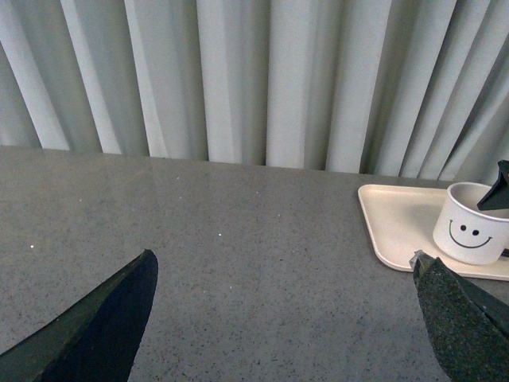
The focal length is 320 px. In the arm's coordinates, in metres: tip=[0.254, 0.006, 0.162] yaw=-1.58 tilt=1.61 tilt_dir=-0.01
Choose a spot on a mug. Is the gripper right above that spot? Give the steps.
Mug: at (472, 235)
Spot straight below the gripper: below the image
Error right in the image ≈ 0.287 m
Error up in the image ≈ 0.263 m
Image right, in the arm's axes = (cos(yaw), sin(yaw)) = (cos(-1.58), sin(-1.58)) = (-0.009, -1.000)
Image up, in the arm's axes = (-sin(yaw), cos(yaw)) = (1.000, -0.009)
Move = error right · image right + error up · image up = 0.287 · (-0.009, -1.000) + 0.263 · (1.000, -0.009) = (0.260, -0.289) m
Target = tip + move = (0.254, 0.006) + (0.260, -0.289) = (0.514, -0.283) m
Distance to move = √(0.260² + (-0.289)²) = 0.389 m
Lined up (within 0.02 m)? 0.389 ≥ 0.02, so no
